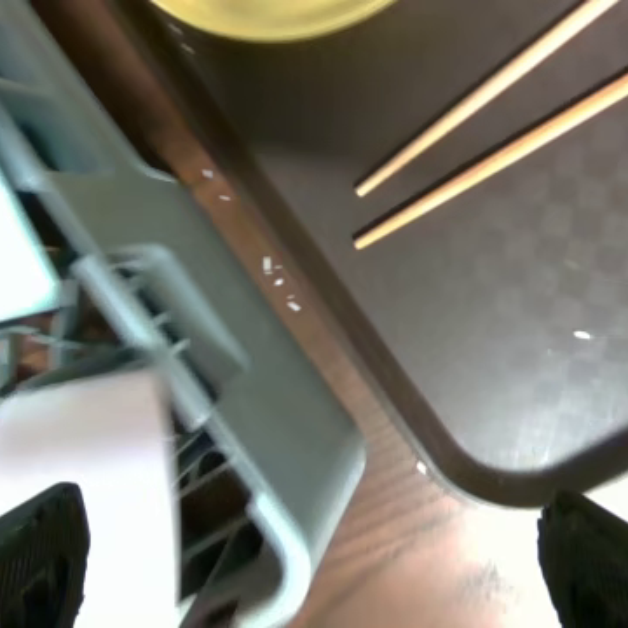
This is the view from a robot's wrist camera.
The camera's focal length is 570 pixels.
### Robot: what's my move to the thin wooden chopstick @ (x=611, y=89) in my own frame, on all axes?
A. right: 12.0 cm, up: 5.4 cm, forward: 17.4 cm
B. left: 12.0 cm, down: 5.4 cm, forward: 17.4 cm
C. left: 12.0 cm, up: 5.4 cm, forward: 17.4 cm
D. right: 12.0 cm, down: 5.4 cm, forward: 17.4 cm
A. right: 12.0 cm, up: 5.4 cm, forward: 17.4 cm

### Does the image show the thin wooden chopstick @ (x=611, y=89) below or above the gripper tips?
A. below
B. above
B. above

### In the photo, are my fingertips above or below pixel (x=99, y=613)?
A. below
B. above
B. above

